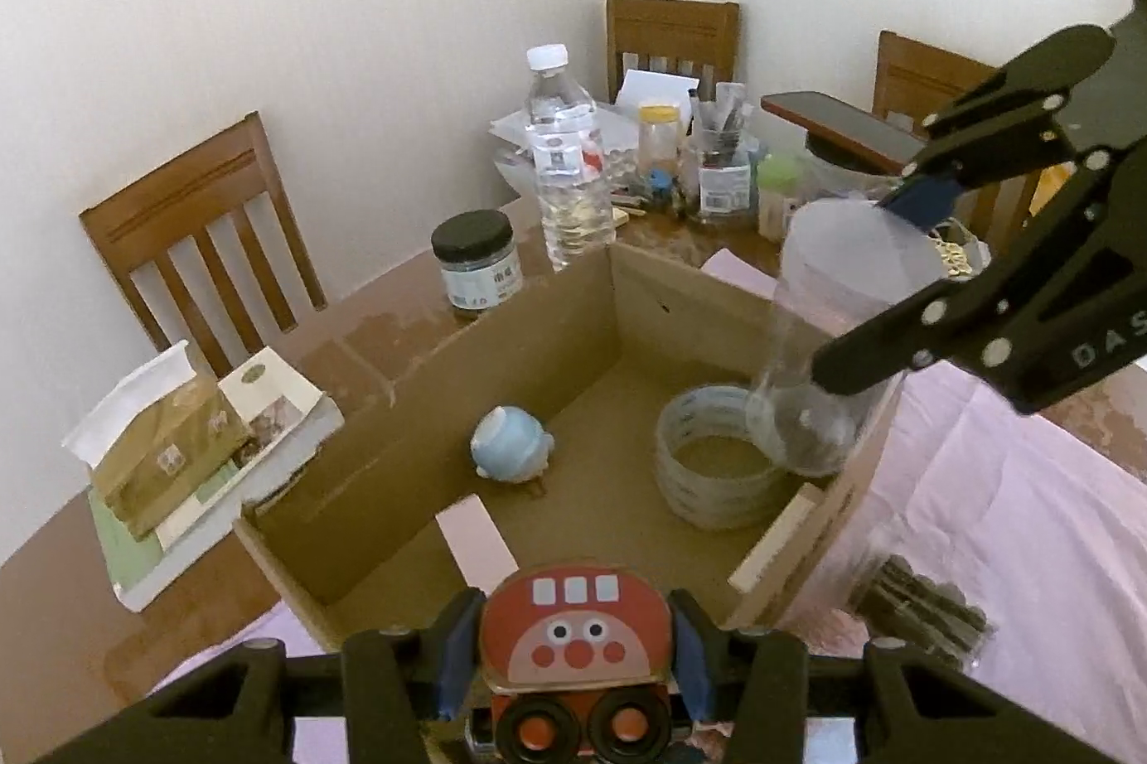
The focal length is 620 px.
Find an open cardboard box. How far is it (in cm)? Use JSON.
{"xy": [436, 364], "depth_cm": 34.4}
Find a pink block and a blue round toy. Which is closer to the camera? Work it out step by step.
Pink block: pixel (476, 544), depth ~ 33.3 cm
Blue round toy: pixel (510, 447), depth ~ 37.0 cm
Depths: 33.3 < 37.0
Closer to the camera: pink block
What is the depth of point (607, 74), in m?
1.386
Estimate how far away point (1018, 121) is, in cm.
12.6
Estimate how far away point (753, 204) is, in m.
0.564
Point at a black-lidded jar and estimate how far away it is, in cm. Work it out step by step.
Position in the image: (476, 262)
Endpoints: (441, 272), (516, 249)
Size in pixels = sqrt((516 - 441)**2 + (272 - 249)**2) = 78 px
Physical size ~ 6.8 cm
Distance from the camera = focal length * physical size / size in pixels = 620 * 6.8 / 78 = 54.1 cm
